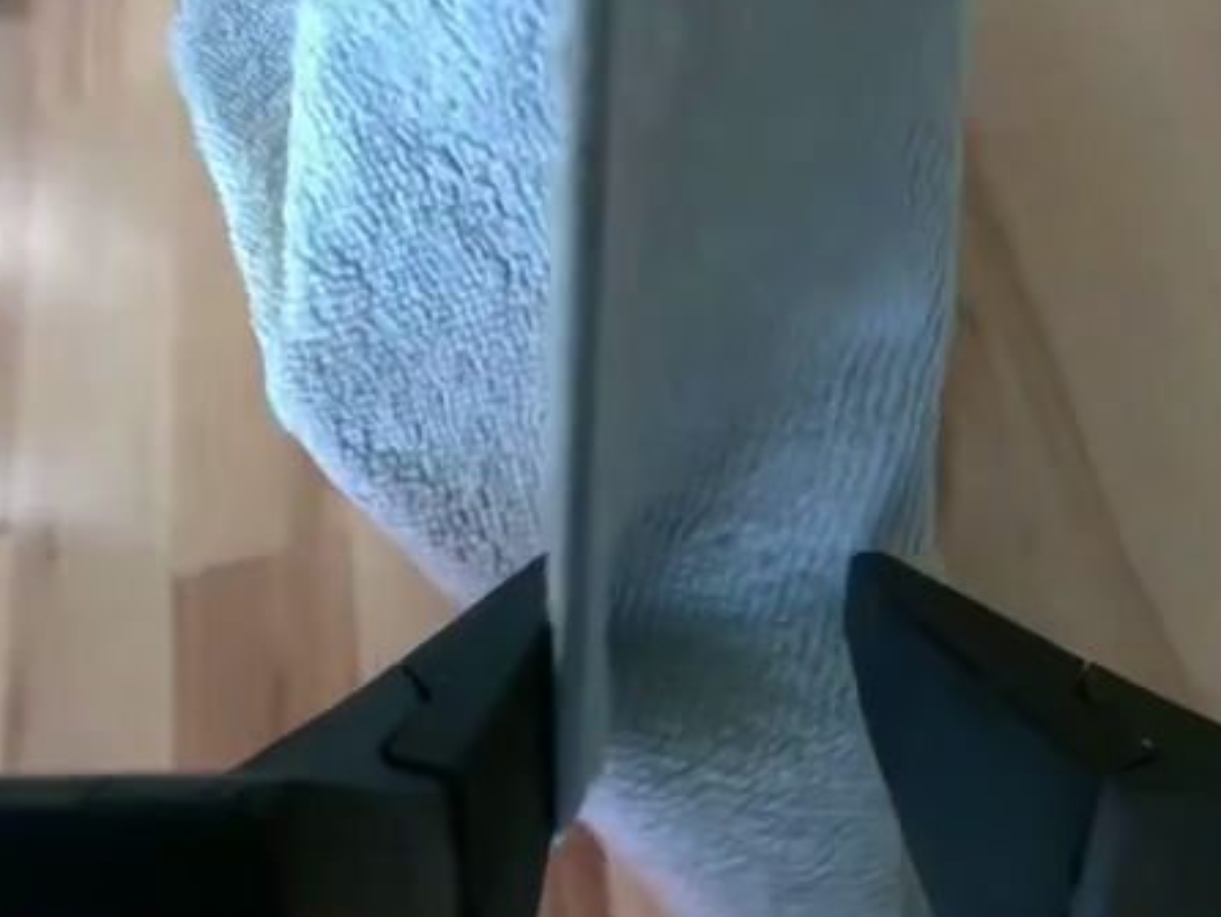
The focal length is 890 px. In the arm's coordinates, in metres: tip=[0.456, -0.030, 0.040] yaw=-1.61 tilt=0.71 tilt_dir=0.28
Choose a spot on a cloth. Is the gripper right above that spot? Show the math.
Cloth: at (721, 409)
Spot straight below the gripper: (738, 606)
Gap right in the image: about 0.000 m
Gap up in the image: about 0.026 m
Image right, in the arm's axes = (cos(yaw), sin(yaw)) = (cos(-1.61), sin(-1.61)) = (-0.039, -0.999)
Image up, in the arm's axes = (-sin(yaw), cos(yaw)) = (0.999, -0.039)
Move = gap right * image right + gap up * image up = 0.000 * (-0.039, -0.999) + 0.026 * (0.999, -0.039) = (0.026, -0.001) m
Target = tip + move = (0.456, -0.030) + (0.026, -0.001) = (0.482, -0.031) m
Length of the move = sqrt(0.026^2 + (-0.001)^2) = 0.026 m
Lined up (within 0.02 m)? 0.026 >= 0.02, so no
